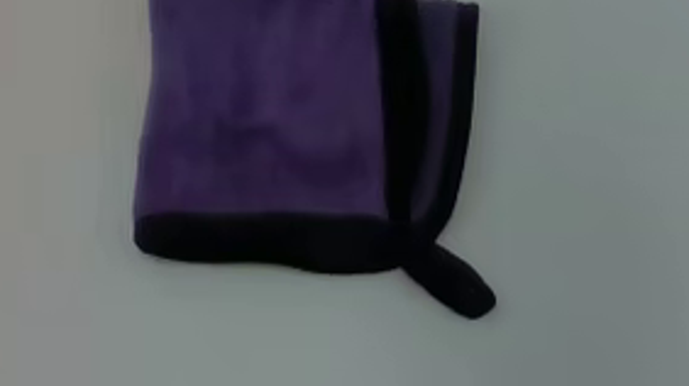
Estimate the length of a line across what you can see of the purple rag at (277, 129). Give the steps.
Physical size ≈ 11.3 cm
Opposite edges: (146, 112), (463, 153)
Size in pixels = √((463 - 146)² + (153 - 112)²) = 320 px
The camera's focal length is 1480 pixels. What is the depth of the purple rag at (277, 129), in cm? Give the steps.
Depth = focal length × physical size / size in pixels = 1480 × 11.3 / 320 = 52.3 cm
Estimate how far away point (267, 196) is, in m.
0.516
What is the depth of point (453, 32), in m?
0.542
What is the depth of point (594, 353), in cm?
51.9
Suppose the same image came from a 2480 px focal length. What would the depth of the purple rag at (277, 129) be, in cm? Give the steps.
Depth = focal length × physical size / size in pixels = 2480 × 11.3 / 320 = 87.6 cm
